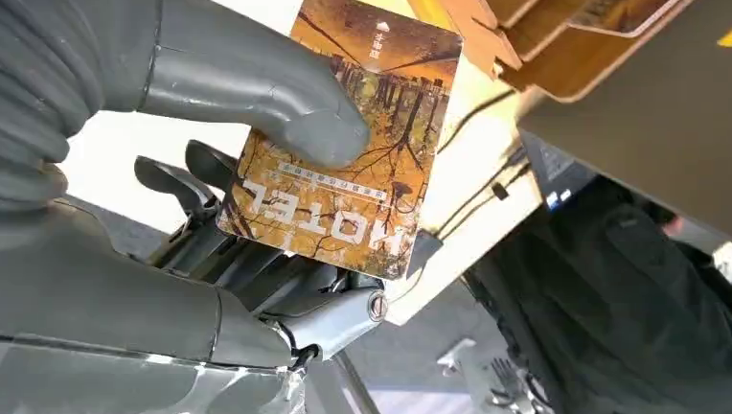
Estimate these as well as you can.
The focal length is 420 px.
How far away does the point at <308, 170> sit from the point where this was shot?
Approximately 4.7 inches.

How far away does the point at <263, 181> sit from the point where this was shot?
Approximately 4.6 inches.

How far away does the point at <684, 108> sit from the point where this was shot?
Approximately 13.5 inches.

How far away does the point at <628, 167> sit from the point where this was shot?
Approximately 13.6 inches.

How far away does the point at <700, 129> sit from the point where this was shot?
Approximately 12.7 inches.

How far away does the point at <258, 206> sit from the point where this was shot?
Approximately 4.6 inches.

